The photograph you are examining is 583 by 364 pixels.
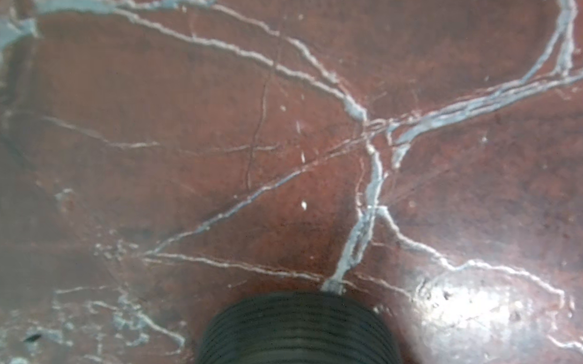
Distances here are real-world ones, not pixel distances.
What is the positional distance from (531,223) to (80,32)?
0.13 meters

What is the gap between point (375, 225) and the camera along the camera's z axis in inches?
3.48

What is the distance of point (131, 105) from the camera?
0.298 ft

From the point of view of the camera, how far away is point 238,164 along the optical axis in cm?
9.0

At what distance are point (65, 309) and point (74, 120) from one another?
5.4 centimetres

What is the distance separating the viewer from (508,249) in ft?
0.28

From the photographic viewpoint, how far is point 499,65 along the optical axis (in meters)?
0.08

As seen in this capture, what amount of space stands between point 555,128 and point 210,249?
10.0 centimetres

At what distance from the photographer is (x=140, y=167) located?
0.301 feet

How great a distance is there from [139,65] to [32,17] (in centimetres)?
3.1

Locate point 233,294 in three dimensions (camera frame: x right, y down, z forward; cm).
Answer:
(-1.7, 3.2, 9.2)

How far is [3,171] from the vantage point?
94 millimetres

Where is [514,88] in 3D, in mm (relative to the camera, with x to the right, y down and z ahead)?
(59, -23, 84)

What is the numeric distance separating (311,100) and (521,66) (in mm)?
55

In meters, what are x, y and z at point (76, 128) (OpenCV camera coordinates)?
(-0.060, -0.013, 0.092)

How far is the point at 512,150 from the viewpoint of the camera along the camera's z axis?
85 mm

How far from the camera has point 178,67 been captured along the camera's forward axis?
0.293ft
